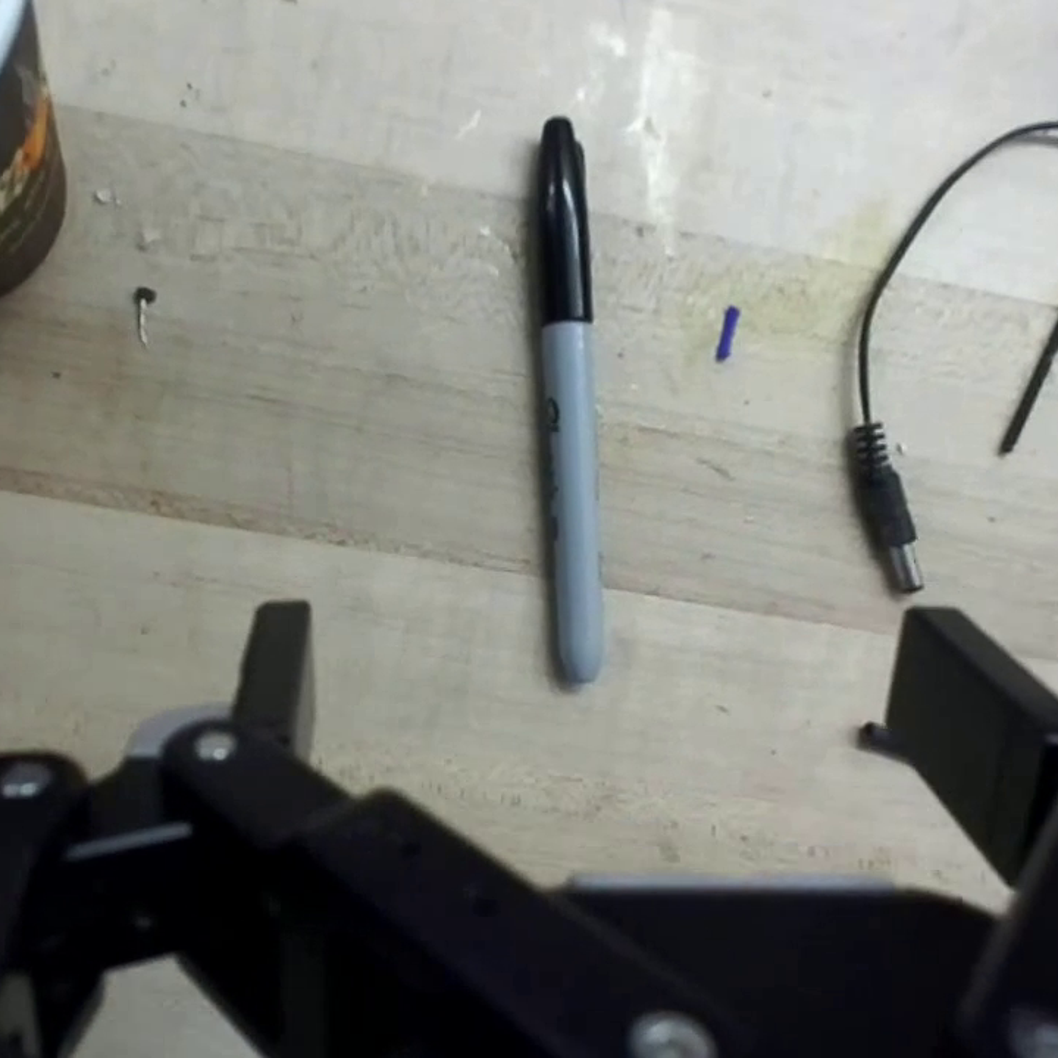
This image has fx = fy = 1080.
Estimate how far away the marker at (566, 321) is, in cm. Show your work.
Actual size ≈ 13.8 cm
Endpoints: (559, 118), (579, 683)
Size in the image = √((579 - 559)² + (683 - 118)²) = 565 px
Distance = focal length × actual size / size in the image = 1080 × 13.8 / 565 = 26.4 cm
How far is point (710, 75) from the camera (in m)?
0.274
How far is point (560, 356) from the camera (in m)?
0.261
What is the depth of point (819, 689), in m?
0.273
